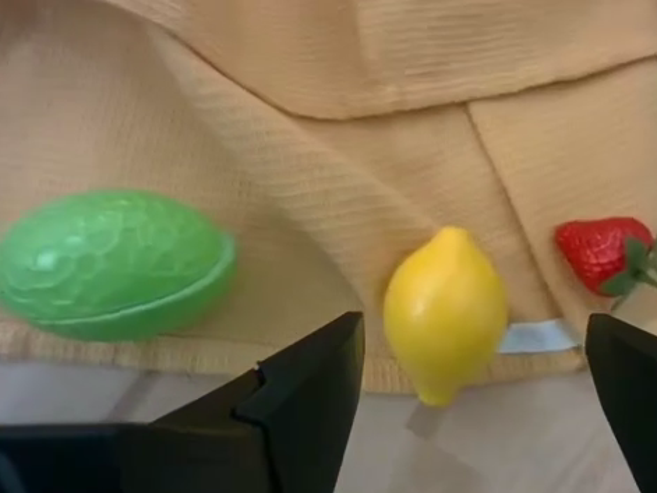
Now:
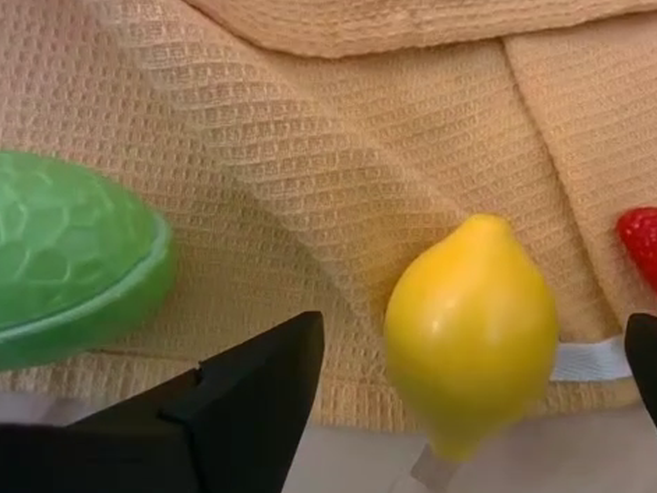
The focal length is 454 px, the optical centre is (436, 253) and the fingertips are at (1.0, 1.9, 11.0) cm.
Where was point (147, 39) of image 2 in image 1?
[225, 118]
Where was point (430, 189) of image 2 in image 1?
[414, 211]
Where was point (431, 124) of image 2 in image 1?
[415, 165]
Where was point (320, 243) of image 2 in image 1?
[337, 250]
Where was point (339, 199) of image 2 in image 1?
[351, 218]
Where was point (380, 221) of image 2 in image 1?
[379, 234]
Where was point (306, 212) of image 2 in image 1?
[327, 228]
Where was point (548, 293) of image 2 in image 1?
[501, 286]
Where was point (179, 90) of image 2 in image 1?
[246, 149]
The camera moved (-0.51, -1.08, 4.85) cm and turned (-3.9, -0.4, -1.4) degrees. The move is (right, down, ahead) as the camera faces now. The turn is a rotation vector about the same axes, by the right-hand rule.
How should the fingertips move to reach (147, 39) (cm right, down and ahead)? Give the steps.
Same point in image 1: (225, 118)
Lens distortion: small
With the camera's turn undone = (225, 118) rotated by (3.9, 0.4, 1.4) degrees = (228, 79)
Disparity in x = 228 - 147 = 81 px
Pixels from centre = 228 - 436 = -208 px
Depth = (focal length × move right - pixels from centre × move ahead) / disparity = (454 × (-0.51) - (-208) × 4.85) / 81 = (-231.54 - (-1008.8)) / 81 = 777.26 / 81 = 9.6 cm
Right of the camera = (x - centre x) × depth / focal length = (147 - 436) × 9.6 / 454 = -6.1 cm
Down from the camera = (y - centre y) × depth / focal length = (39 - 253) × 9.6 / 454 = -4.5 cm
Offset = (right, down, depth) - fingertips = (-6.1, -4.5, 9.6) - (1.0, 1.9, 11.0) = (-7.1, -6.4, -1.4) cm
Between the fingers? no
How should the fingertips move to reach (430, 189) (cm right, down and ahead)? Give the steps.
Same point in image 1: (414, 211)
Lens distortion: small
With the camera's turn undone = (414, 211) rotated by (3.9, 0.4, 1.4) degrees = (418, 179)
Disparity in x = 418 - 430 = -12 px
Pixels from centre = 418 - 436 = -18 px
Depth = (focal length × move right - pixels from centre × move ahead) / disparity = (454 × (-0.51) - (-18) × 4.85) / (-12) = (-231.54 - (-87.3)) / (-12) = -144.24 / (-12) = 12.0 cm
Right of the camera = (x - centre x) × depth / focal length = (430 - 436) × 12.0 / 454 = -0.2 cm
Down from the camera = (y - centre y) × depth / focal length = (189 - 253) × 12.0 / 454 = -1.7 cm
Offset = (right, down, depth) - fingertips = (-0.2, -1.7, 12.0) - (1.0, 1.9, 11.0) = (-1.2, -3.6, 1.0) cm
Between the fingers? no
